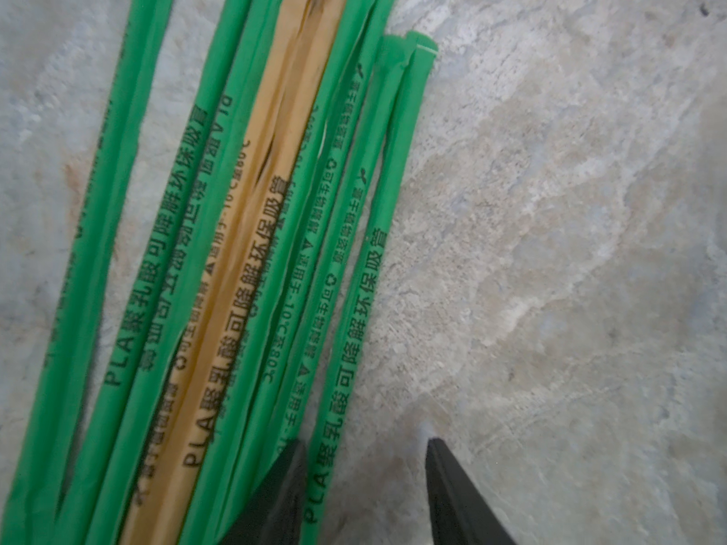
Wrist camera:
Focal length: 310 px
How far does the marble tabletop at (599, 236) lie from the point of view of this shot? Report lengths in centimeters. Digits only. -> 11.9
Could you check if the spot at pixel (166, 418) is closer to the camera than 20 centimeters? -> Yep.
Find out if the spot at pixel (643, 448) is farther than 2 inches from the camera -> Yep.
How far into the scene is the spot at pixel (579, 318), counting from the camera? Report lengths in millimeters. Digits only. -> 113
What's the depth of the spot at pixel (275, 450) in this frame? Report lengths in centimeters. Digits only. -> 9.6
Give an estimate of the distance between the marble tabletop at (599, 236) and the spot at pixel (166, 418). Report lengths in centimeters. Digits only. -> 16.4
